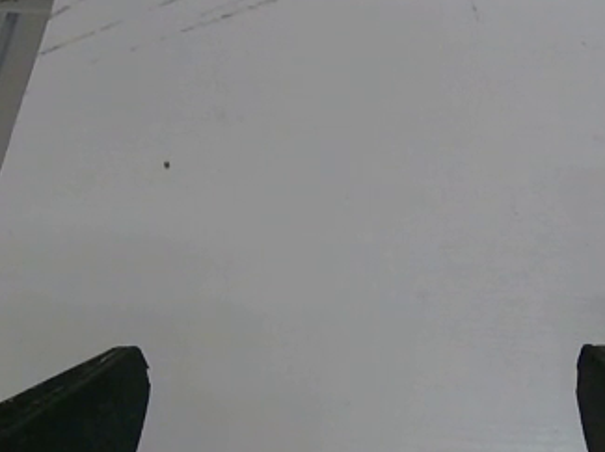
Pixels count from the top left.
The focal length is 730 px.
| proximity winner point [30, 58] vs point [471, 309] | point [471, 309] |
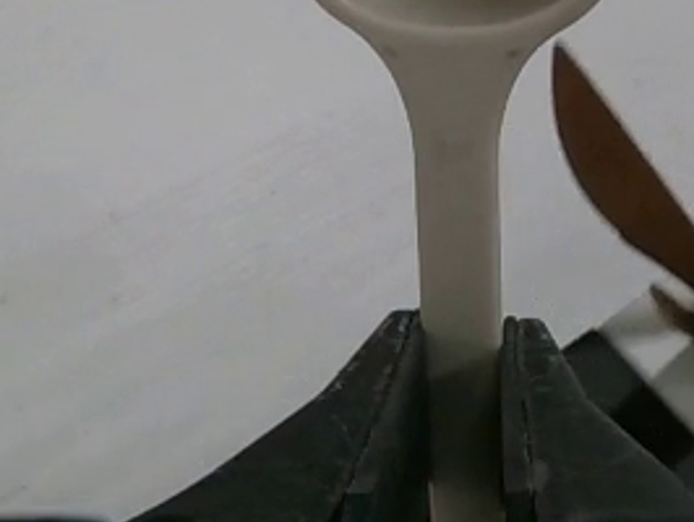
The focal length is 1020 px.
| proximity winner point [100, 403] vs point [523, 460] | point [523, 460] |
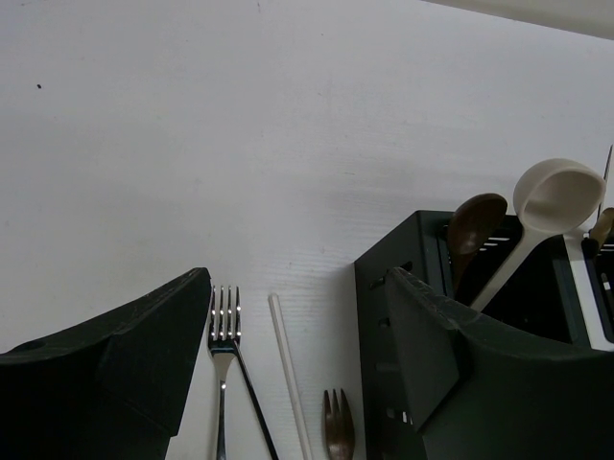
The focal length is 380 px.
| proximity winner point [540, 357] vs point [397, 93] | point [540, 357] |
